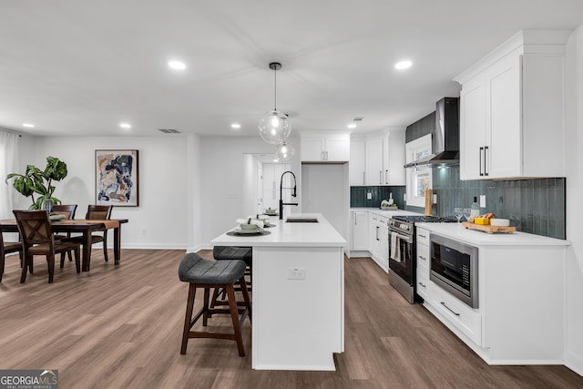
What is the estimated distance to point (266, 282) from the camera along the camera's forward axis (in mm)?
2178

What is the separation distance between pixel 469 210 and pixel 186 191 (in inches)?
204

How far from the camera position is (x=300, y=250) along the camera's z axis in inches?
85.4

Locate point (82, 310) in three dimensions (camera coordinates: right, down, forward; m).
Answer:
(-2.18, 1.20, 3.20)

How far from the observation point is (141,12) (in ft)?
6.55

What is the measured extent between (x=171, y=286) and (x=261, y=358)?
2.28 meters

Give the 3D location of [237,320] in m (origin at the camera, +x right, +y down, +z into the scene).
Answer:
(-0.40, 0.93, 2.28)

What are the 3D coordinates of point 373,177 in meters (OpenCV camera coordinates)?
(1.56, -0.33, 5.87)

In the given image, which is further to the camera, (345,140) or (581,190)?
(345,140)

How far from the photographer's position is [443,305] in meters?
2.87

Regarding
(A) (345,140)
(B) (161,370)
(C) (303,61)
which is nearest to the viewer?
(B) (161,370)

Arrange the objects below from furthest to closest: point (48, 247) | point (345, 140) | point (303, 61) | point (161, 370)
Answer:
point (345, 140), point (48, 247), point (303, 61), point (161, 370)

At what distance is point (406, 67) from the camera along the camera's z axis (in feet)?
9.50

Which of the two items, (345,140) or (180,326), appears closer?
(180,326)

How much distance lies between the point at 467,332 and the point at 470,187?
5.83ft

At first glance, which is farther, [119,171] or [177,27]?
[119,171]

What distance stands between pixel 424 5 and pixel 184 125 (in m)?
4.39

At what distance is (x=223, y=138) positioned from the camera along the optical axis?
6465mm

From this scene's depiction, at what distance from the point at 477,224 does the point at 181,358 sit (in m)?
2.77

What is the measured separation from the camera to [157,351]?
2.39 metres

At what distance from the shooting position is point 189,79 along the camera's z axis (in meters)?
3.19

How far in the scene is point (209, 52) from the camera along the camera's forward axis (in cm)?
258

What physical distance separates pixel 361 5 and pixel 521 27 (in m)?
1.25
